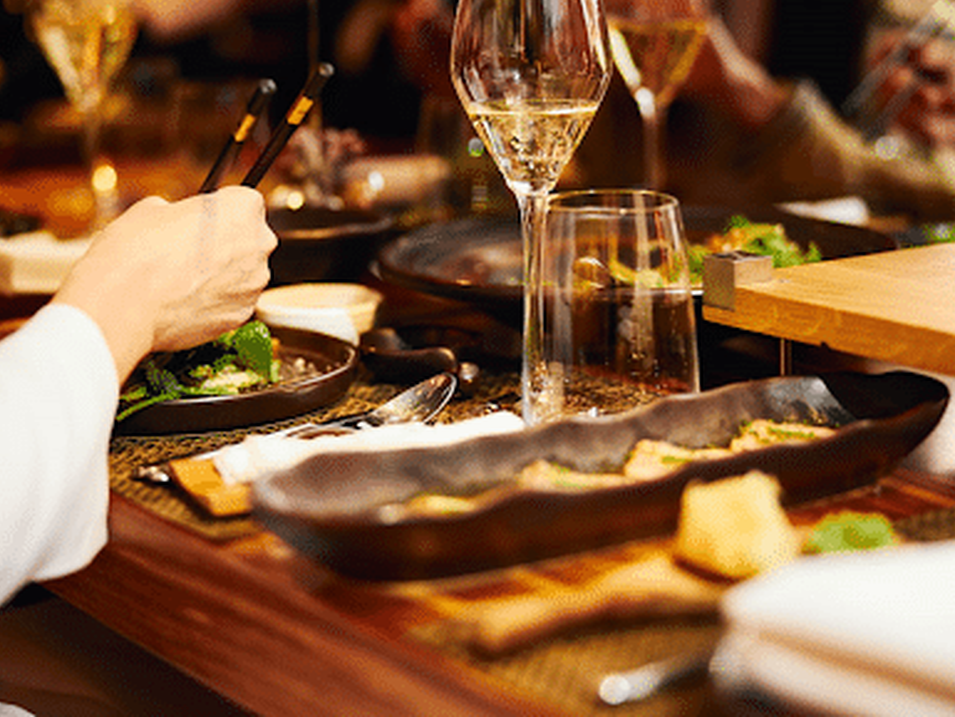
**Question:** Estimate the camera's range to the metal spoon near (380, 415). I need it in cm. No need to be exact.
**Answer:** about 104 cm

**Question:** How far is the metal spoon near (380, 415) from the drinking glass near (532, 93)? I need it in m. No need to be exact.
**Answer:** about 0.18 m

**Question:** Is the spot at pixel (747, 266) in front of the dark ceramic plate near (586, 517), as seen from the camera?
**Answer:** no

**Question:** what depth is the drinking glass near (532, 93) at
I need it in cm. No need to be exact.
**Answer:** about 102 cm

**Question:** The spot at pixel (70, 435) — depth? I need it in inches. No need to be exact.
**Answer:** about 35 in

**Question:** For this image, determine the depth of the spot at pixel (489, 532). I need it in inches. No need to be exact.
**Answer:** about 32 in

